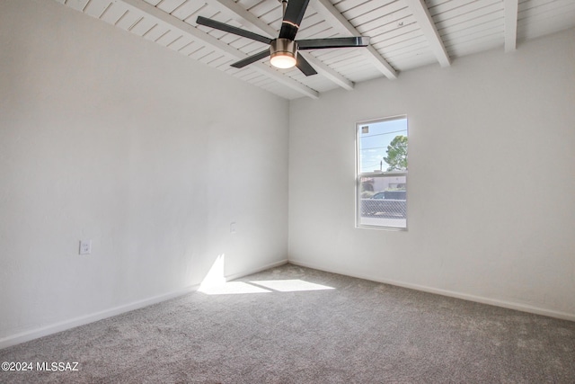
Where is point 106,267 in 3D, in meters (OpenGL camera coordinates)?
(-1.69, -0.70, -2.72)

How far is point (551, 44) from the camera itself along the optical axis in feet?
9.19

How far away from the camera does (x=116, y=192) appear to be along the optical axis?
2.80 m

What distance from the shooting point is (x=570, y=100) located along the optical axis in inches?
107

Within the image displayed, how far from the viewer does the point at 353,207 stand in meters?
4.10

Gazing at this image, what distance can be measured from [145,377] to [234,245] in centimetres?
215

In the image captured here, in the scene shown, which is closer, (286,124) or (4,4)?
(4,4)

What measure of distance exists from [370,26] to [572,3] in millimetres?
1590

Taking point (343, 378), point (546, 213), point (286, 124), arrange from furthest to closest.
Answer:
point (286, 124)
point (546, 213)
point (343, 378)

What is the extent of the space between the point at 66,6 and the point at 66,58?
1.42ft

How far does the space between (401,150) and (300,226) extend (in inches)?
74.7

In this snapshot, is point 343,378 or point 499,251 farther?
point 499,251

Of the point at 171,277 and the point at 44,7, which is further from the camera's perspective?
the point at 171,277

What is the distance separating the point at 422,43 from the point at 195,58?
2503 millimetres

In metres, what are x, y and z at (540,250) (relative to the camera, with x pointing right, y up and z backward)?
(2.47, -0.57, -2.85)

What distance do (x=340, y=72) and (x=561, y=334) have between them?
3.41m

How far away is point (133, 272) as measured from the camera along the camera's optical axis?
291 centimetres

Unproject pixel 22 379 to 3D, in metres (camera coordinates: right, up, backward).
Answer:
(-1.65, -1.17, -1.82)

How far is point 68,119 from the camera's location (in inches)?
98.9

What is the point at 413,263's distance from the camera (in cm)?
359

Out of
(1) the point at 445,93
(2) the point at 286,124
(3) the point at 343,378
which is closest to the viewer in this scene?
(3) the point at 343,378

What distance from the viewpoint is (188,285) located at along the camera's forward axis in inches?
134

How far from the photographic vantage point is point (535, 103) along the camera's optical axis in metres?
2.87
